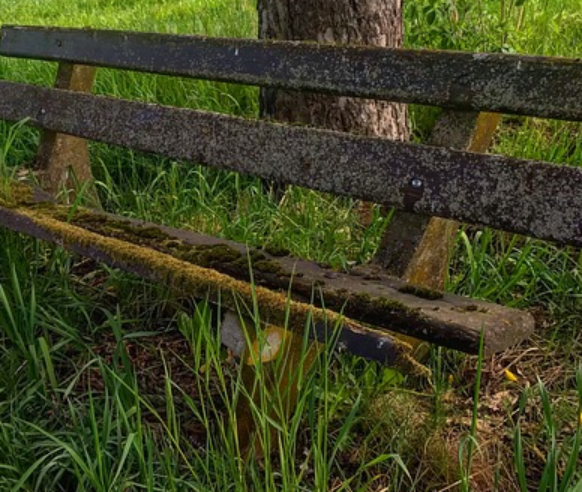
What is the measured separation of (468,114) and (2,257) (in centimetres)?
178

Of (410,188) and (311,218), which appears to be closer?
(410,188)

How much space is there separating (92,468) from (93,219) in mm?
1088

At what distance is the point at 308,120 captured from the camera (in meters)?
3.57

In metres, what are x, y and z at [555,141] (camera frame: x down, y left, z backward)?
(-0.44, -1.12, -3.21)

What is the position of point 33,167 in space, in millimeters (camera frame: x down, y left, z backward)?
(-363, 1189, -3403)

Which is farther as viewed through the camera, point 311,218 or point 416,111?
point 416,111

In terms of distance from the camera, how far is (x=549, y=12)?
5.50 m

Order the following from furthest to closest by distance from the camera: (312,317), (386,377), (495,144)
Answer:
1. (495,144)
2. (386,377)
3. (312,317)

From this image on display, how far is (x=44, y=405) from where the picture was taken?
7.42 feet

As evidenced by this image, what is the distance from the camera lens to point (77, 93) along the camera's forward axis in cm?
309

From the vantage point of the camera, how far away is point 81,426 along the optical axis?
198cm

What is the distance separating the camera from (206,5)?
8.37 metres

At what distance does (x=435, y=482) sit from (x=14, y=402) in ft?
3.99

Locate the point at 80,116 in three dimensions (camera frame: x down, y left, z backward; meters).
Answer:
(-0.54, 0.88, -3.08)

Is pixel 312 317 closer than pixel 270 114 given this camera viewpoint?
Yes

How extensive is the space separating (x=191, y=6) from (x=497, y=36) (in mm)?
4930

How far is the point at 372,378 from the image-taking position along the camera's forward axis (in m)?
2.18

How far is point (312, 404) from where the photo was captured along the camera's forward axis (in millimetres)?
1706

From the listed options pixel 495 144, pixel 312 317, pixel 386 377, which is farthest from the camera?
pixel 495 144

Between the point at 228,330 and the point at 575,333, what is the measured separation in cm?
120

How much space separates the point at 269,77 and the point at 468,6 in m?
2.81

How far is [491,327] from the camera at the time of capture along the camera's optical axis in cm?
166
